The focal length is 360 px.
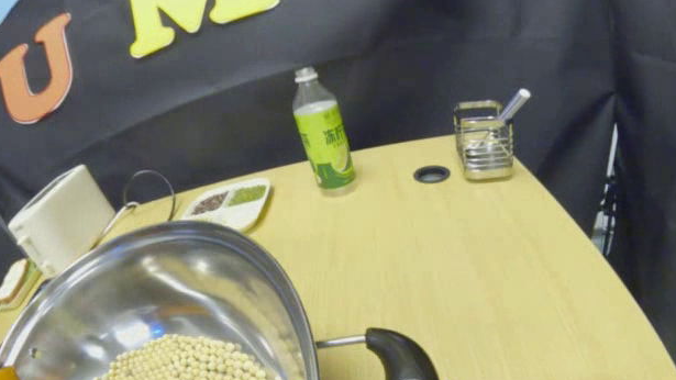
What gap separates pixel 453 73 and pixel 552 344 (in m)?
0.65

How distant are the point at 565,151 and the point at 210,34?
2.877ft

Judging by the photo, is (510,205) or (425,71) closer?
(510,205)

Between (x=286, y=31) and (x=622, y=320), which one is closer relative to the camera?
(x=622, y=320)

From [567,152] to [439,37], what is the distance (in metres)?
0.44

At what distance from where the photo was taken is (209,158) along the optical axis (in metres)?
0.82

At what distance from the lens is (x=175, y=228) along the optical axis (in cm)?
22.2

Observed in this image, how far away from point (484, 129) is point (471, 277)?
0.791 ft

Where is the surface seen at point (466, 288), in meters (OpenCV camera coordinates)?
(0.119, 0.100, 0.299)

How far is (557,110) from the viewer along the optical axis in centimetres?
69.3

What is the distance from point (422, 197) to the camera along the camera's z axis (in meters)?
0.47

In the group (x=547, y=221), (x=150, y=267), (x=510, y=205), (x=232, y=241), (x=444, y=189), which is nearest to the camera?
(x=232, y=241)

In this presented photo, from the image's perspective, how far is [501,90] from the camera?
27.58 inches

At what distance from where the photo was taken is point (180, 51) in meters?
0.70

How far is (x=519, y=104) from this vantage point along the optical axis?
379 millimetres

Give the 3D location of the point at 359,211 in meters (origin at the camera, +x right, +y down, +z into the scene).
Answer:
(0.030, 0.033, 0.478)

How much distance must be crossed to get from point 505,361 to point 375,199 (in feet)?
1.05

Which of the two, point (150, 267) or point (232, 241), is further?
point (150, 267)

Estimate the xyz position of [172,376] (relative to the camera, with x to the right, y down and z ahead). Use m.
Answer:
(-0.113, 0.130, 0.181)

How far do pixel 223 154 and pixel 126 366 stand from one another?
67.5 centimetres

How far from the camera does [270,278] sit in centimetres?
17.0

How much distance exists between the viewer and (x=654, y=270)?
567 millimetres

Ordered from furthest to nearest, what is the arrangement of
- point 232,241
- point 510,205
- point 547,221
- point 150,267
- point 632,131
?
1. point 632,131
2. point 510,205
3. point 547,221
4. point 150,267
5. point 232,241
